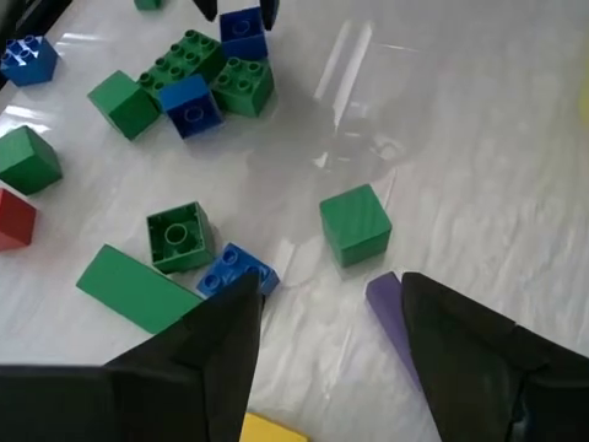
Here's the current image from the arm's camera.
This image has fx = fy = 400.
### Locate a green hollow-topped cube with one point. Return JSON.
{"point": [179, 236]}

### camera to the purple plastic bar distance pls
I need it in millimetres. Return JSON.
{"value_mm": 196}

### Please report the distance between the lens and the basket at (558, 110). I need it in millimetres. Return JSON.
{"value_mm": null}

### Check whether the distance from the camera to pixel (422, 87) exceeds 100 mm. Return JSON.
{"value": true}

### Has the flat green slab got more than 500 mm of space between it and the camera? Return JSON.
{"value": false}

